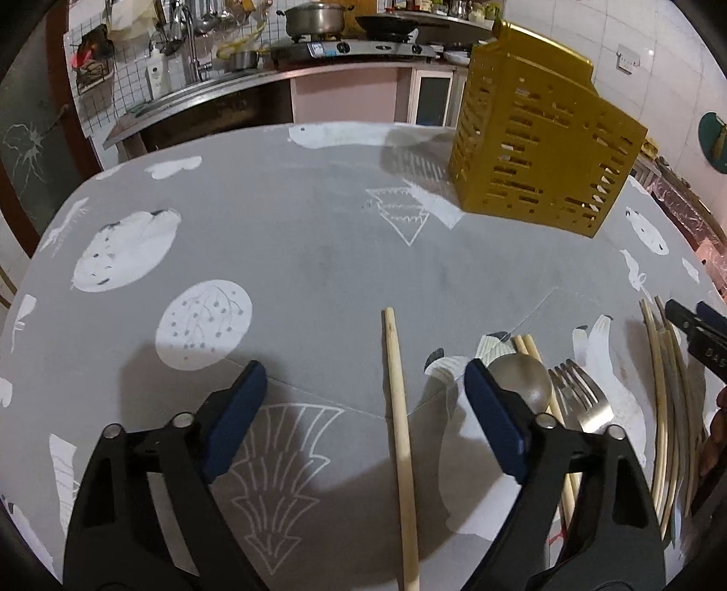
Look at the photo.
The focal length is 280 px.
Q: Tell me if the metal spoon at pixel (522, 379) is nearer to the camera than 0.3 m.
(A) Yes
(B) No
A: A
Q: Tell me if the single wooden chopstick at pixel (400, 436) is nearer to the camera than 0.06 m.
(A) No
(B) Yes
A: A
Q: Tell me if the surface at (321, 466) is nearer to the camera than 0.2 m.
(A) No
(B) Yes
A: B
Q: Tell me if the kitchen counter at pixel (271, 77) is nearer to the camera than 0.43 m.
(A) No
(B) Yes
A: A
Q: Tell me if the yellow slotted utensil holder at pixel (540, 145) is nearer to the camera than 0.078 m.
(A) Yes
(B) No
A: B
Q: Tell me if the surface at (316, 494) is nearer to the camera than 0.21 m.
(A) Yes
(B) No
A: A
